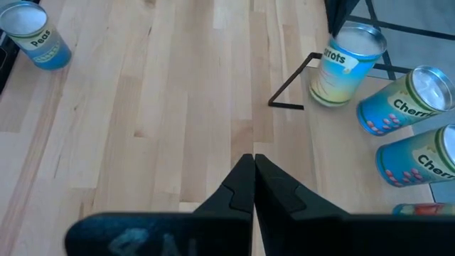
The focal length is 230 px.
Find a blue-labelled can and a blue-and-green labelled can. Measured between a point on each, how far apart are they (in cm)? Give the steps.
Blue-labelled can: pixel (25, 25), depth ≈ 36.6 cm
Blue-and-green labelled can: pixel (354, 50), depth ≈ 28.1 cm
Difference across the image ≈ 48.1 cm
Depth difference = 36.6 - 28.1 = 8.5 cm
Straight-line distance = √(difference across the image² + depth difference²) = √(48.1² + 8.5²) = 48.8 cm
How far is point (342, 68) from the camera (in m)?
0.302
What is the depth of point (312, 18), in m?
0.658
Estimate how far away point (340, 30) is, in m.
0.296
